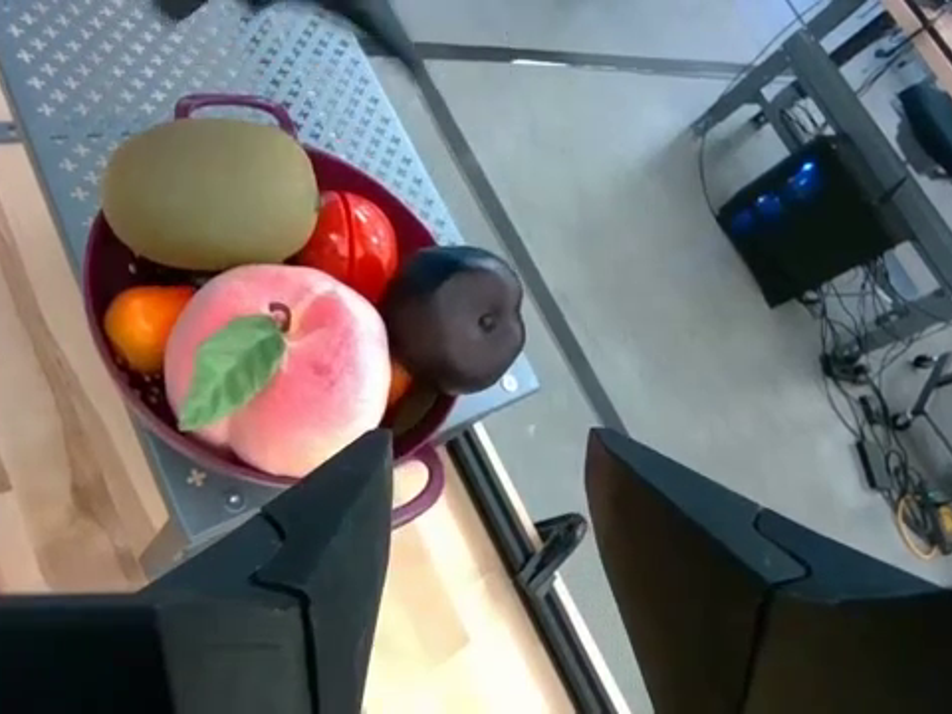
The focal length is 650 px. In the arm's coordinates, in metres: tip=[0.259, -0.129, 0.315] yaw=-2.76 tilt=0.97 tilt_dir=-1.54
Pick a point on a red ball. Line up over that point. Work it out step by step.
Red ball: pixel (348, 240)
Where the gripper would land: (200, 645)
Error right in the picture ≈ 0.001 m
Error up in the picture ≈ 0.134 m
Picture right, in the arm's axes = (cos(yaw), sin(yaw)) = (cos(-2.76), sin(-2.76)) = (-0.928, -0.372)
Picture up, in the arm's axes = (-sin(yaw), cos(yaw)) = (0.372, -0.928)
Move = error right × picture right + error up × picture up = 0.001 × (-0.928, -0.372) + 0.134 × (0.372, -0.928) = (0.049, -0.125) m
Goal = tip + move = (0.259, -0.129) + (0.049, -0.125) = (0.308, -0.254) m
Distance to move = √(0.049² + (-0.125)²) = 0.134 m
Lined up already (within 0.02 m)? 0.134 ≥ 0.02, so no
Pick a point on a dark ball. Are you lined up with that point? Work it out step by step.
Dark ball: pixel (457, 318)
Where the gripper would land: (200, 645)
Error right in the picture ≈ 0.034 m
Error up in the picture ≈ 0.088 m
Picture right, in the arm's axes = (cos(yaw), sin(yaw)) = (cos(-2.76), sin(-2.76)) = (-0.928, -0.372)
Picture up, in the arm's axes = (-sin(yaw), cos(yaw)) = (0.372, -0.928)
Move = error right × picture right + error up × picture up = 0.034 × (-0.928, -0.372) + 0.088 × (0.372, -0.928) = (0.001, -0.094) m
Goal = tip + move = (0.259, -0.129) + (0.001, -0.094) = (0.260, -0.223) m
Distance to move = √(0.001² + (-0.094)²) = 0.094 m
Lined up (within 0.02 m)? 0.094 ≥ 0.02, so no
